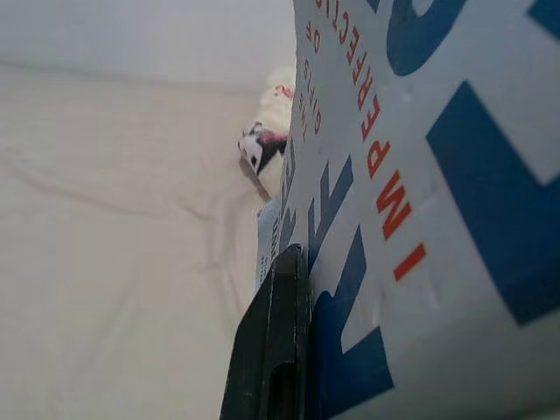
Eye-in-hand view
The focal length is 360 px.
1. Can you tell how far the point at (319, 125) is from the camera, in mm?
117
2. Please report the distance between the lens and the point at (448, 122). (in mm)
57
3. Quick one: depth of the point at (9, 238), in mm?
412
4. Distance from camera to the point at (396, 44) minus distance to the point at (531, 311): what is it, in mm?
31
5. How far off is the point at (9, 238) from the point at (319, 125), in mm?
448
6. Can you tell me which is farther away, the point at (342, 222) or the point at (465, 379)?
point at (342, 222)
